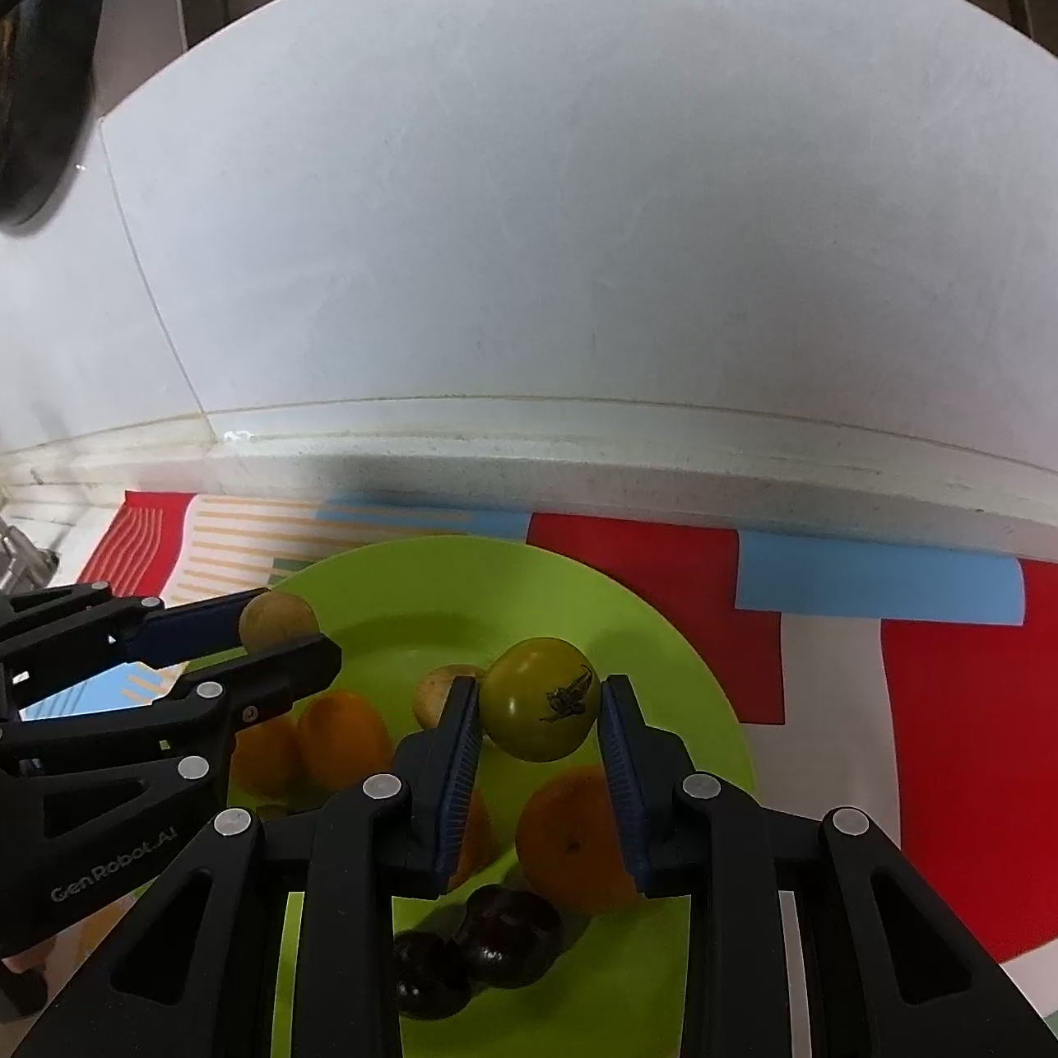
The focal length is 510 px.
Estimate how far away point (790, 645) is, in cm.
17.7
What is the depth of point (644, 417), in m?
0.189
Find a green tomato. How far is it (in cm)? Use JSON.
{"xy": [540, 709], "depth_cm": 10.6}
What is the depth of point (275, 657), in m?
0.125
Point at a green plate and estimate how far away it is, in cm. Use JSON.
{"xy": [665, 647], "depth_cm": 16.2}
